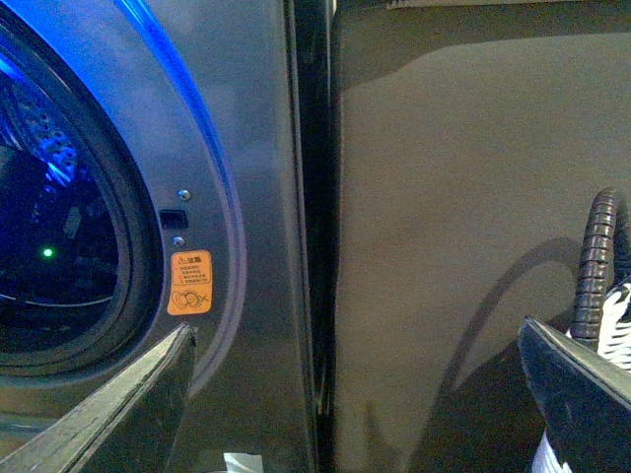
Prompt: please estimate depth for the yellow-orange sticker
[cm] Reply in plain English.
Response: I'd estimate 29.6 cm.

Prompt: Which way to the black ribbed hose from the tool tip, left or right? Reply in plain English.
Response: Right.

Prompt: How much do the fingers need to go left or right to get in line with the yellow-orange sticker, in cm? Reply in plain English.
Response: That's 10.2 cm left.

